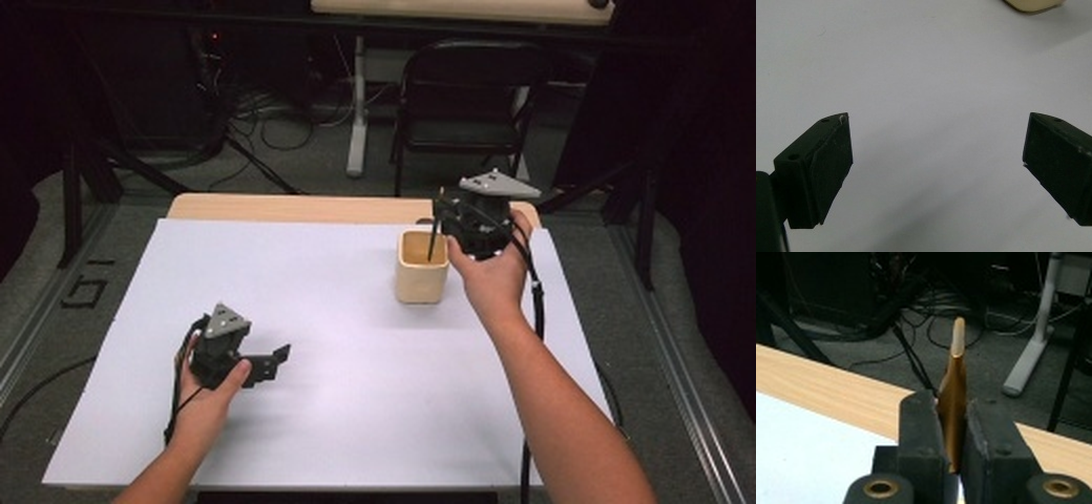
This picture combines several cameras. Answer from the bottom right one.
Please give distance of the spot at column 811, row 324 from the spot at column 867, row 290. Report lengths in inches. 14.8 in
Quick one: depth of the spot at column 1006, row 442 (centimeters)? 8.1 cm
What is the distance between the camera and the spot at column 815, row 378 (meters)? 0.535 m
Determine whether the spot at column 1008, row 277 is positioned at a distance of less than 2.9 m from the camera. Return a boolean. true
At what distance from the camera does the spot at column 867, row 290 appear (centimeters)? 164.3 cm
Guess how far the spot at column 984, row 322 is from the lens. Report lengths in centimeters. 190.7 cm
